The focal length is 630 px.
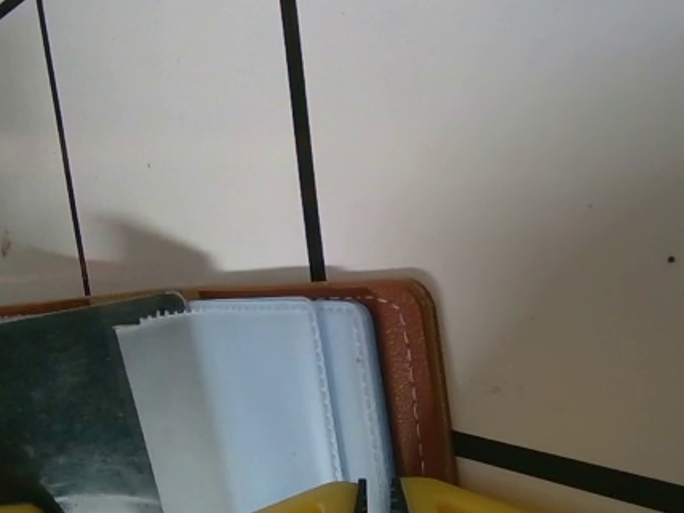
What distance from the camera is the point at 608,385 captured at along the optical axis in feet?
0.241

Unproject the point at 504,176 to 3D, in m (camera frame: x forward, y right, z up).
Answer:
(0.080, 0.021, 0.010)

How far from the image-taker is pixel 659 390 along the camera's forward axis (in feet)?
0.227

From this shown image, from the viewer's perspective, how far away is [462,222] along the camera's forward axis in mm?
85

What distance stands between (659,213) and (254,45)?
0.241ft

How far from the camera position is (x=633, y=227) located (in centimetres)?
6.9

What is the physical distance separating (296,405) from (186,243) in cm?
5.0

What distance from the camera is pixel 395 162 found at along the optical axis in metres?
0.092

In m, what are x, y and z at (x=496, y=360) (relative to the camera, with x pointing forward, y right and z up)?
(0.085, 0.021, -0.014)

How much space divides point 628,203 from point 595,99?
1.2cm

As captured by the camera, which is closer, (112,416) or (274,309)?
(274,309)

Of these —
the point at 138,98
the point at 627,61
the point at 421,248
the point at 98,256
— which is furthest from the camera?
the point at 98,256

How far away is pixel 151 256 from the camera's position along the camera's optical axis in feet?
0.495

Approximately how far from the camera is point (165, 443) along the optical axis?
12.5 cm

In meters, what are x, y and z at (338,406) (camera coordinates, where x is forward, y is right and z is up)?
(0.099, -0.001, -0.024)

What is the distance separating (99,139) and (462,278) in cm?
11.1

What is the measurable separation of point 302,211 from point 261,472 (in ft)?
0.158

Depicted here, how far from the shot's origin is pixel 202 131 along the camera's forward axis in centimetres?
12.7

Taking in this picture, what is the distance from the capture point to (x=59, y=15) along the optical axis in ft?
0.540

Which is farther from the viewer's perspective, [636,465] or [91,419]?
[91,419]

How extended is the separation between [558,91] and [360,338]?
0.144ft

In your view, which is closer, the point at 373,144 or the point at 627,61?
the point at 627,61

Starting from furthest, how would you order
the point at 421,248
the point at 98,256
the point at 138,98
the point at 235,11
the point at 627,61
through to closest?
the point at 98,256 → the point at 138,98 → the point at 235,11 → the point at 421,248 → the point at 627,61
